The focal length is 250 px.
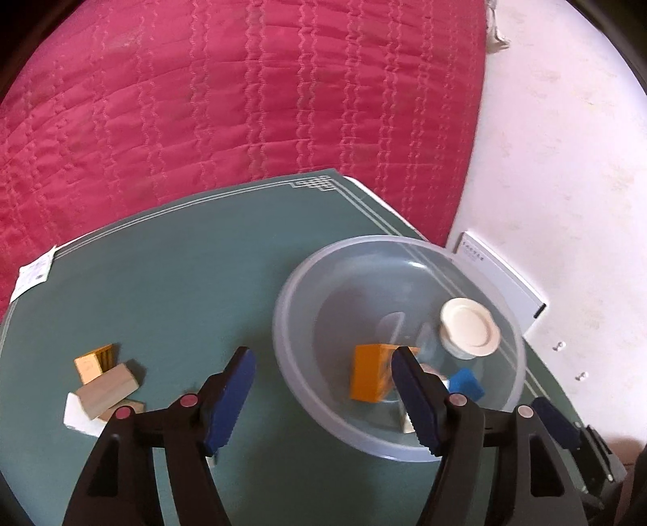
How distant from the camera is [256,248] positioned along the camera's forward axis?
0.987 ft

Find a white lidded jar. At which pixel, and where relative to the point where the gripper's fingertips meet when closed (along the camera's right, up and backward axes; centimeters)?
(469, 328), offset (13.4, -0.7, -7.1)

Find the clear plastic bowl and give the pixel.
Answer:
[283, 323]

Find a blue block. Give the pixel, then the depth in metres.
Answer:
[467, 383], 0.157 metres

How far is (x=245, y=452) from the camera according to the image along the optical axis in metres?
0.140

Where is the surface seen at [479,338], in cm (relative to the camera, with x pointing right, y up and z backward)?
(14.3, -5.0, -19.4)

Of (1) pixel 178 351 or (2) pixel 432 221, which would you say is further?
(2) pixel 432 221

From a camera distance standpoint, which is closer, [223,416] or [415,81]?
[223,416]

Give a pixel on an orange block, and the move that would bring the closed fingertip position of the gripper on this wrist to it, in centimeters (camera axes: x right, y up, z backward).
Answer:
[370, 377], offset (3.2, -3.2, -3.6)

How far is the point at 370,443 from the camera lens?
0.123 meters

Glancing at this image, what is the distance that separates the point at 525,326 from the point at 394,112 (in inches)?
30.19

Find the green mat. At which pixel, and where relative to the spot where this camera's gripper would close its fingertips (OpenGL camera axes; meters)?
(170,291), offset (-0.174, 0.026, -0.111)

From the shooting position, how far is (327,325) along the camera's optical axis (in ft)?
0.722

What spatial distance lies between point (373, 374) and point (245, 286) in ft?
0.525

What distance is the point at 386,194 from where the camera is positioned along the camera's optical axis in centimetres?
61.2

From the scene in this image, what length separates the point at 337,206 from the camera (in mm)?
386

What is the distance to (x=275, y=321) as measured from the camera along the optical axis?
186 millimetres

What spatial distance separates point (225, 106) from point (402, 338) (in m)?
0.466

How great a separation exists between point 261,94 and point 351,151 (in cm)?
24.0

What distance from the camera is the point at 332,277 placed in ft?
0.801

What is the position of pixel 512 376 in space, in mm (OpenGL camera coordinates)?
(158, -78, -155)

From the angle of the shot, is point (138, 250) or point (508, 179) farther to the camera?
point (508, 179)
